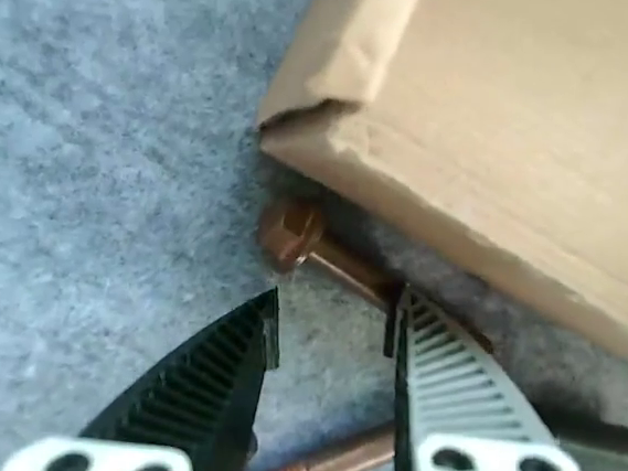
I'd like to know the distance between the bolt at pixel (310,243) and pixel (1,74). In millimeters, please. Answer in a sentence.
Answer:
distance from the bolt at pixel (310,243) to pixel (1,74) is roughly 75 mm
Estimate the camera's range to the bolt at pixel (310,243). In millimeters, please. Answer in a sentence.
Answer:
The z-distance from the camera to the bolt at pixel (310,243) is 116 mm.
Say which is more distant from the camera: pixel (474,323) or pixel (55,410). Answer in a sentence.
Answer:
From the camera's viewpoint, the farther of pixel (474,323) and pixel (55,410) is pixel (474,323).
How far does the camera sit from pixel (240,420)? In millimeters, please. Answer in a sentence.
Answer:
The estimated depth of pixel (240,420) from the camera is 97 mm.
quick q: pixel (336,226) under 55 mm from the cam?
Answer:
no
I want to know how far pixel (55,410) is from pixel (394,263). In millimeters, please. Answer in a sentence.
Answer:
Taking depth into account, pixel (55,410) and pixel (394,263) are 90 mm apart.
Please determine how far apart pixel (98,174) and pixel (240,420) are. In millimeters, please. Answer in a sentence.
Answer:
The direct distance between pixel (98,174) and pixel (240,420) works out to 62 mm.
Estimate depth: pixel (394,263). In millimeters, please. Answer in a sentence.
Answer:
The image puts pixel (394,263) at a depth of 131 mm.
